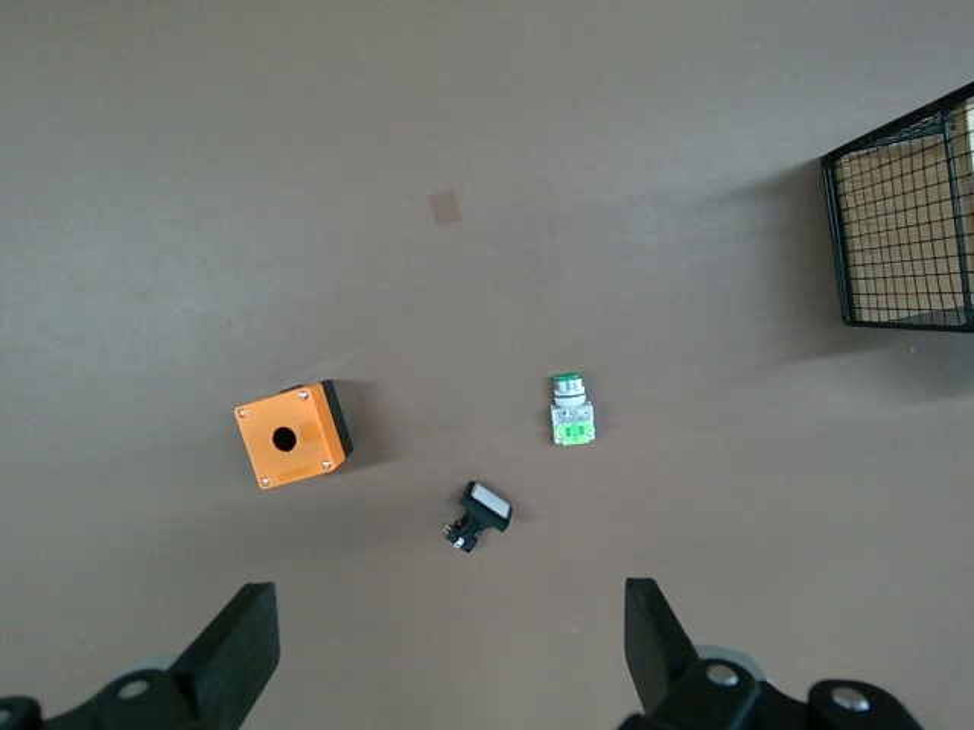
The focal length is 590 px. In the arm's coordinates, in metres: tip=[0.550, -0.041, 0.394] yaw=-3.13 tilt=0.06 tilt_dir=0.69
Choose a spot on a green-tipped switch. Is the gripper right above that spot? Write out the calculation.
Green-tipped switch: at (572, 414)
Spot straight below the gripper: (500, 384)
Error right in the picture ≈ 0.067 m
Error up in the picture ≈ -0.025 m
Picture right, in the arm's axes = (cos(yaw), sin(yaw)) = (cos(-3.13), sin(-3.13)) = (-1.000, -0.012)
Picture up, in the arm's axes = (-sin(yaw), cos(yaw)) = (0.012, -1.000)
Move = error right * picture right + error up * picture up = 0.067 * (-1.000, -0.012) + (-0.025) * (0.012, -1.000) = (-0.067, 0.024) m
Goal = tip + move = (0.550, -0.041) + (-0.067, 0.024) = (0.483, -0.017) m
Length of the move = sqrt((-0.067)^2 + 0.024^2) = 0.071 m
Lined up (within 0.02 m)? 0.071 >= 0.02, so no
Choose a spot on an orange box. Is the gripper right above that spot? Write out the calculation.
Orange box: at (296, 434)
Spot straight below the gripper: (500, 384)
Error right in the picture ≈ -0.174 m
Error up in the picture ≈ -0.033 m
Picture right, in the arm's axes = (cos(yaw), sin(yaw)) = (cos(-3.13), sin(-3.13)) = (-1.000, -0.012)
Picture up, in the arm's axes = (-sin(yaw), cos(yaw)) = (0.012, -1.000)
Move = error right * picture right + error up * picture up = -0.174 * (-1.000, -0.012) + (-0.033) * (0.012, -1.000) = (0.174, 0.035) m
Goal = tip + move = (0.550, -0.041) + (0.174, 0.035) = (0.724, -0.006) m
Length of the move = sqrt(0.174^2 + 0.035^2) = 0.177 m
Lined up (within 0.02 m)? 0.177 >= 0.02, so no
